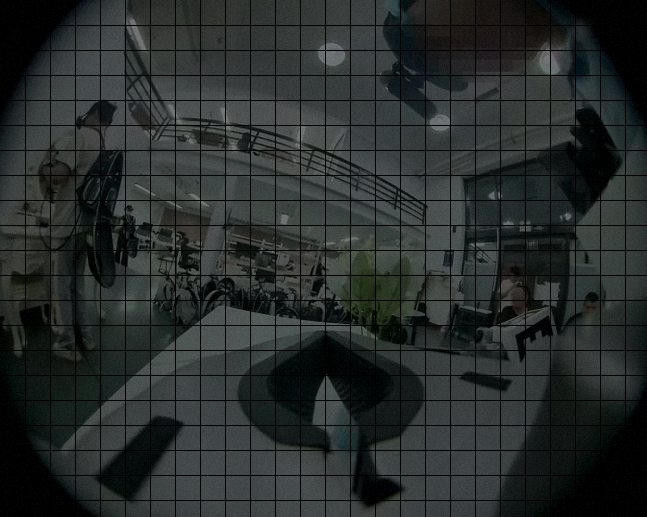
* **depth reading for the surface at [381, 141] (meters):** 3.56
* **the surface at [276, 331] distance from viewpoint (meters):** 0.52
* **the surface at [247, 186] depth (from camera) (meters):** 2.98
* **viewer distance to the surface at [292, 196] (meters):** 3.20
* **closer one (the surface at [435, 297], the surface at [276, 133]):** surface at [276, 133]
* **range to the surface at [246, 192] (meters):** 3.37
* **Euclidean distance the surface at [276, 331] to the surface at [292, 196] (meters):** 3.19
